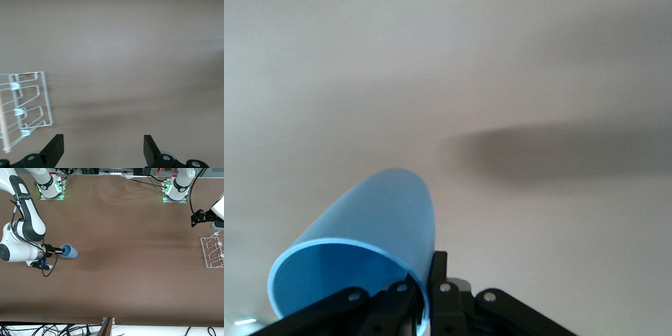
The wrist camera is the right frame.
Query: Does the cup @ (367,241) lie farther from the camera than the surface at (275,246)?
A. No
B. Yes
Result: A
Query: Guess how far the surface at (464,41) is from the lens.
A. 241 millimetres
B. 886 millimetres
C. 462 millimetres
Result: A
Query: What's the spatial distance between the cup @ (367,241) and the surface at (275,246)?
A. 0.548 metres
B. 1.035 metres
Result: A
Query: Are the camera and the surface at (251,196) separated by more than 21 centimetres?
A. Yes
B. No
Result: A
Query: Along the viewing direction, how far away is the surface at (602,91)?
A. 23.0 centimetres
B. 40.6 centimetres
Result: A
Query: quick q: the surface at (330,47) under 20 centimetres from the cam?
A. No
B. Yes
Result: A
